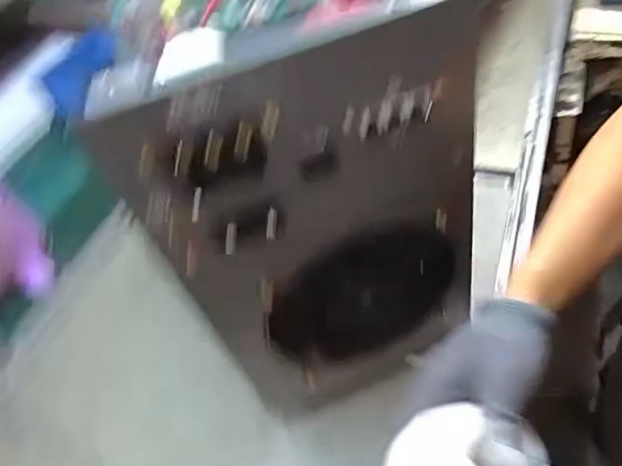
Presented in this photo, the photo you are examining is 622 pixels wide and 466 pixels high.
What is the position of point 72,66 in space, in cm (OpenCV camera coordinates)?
(-48.2, -34.8, 121.7)

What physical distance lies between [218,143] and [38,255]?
571 mm

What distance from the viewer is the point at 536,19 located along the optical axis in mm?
1335

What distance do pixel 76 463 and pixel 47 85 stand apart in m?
0.868

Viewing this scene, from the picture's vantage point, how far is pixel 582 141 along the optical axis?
1.219 meters

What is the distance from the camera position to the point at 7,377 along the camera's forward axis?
738 millimetres

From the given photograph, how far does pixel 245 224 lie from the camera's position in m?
0.392

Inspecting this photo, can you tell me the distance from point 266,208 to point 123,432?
398 millimetres

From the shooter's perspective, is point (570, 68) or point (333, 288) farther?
point (570, 68)

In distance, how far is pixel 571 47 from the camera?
1014 millimetres

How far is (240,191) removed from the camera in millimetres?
374

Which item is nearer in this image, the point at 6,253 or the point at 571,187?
the point at 571,187

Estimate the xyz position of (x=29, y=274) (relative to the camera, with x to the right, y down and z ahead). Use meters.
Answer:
(-0.380, 0.058, 0.815)

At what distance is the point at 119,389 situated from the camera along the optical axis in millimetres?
662

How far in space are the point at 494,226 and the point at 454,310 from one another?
373 millimetres

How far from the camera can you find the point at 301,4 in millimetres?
594

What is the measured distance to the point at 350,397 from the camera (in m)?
0.614

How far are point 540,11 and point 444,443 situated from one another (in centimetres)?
138.2

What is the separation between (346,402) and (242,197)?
0.338 metres

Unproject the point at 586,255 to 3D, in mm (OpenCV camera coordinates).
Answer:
(204, 17, 358)

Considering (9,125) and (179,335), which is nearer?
(179,335)

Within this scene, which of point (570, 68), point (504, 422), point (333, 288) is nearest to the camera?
point (504, 422)

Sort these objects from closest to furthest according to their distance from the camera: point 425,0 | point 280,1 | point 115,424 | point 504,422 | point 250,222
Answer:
point 504,422 < point 425,0 < point 250,222 < point 280,1 < point 115,424
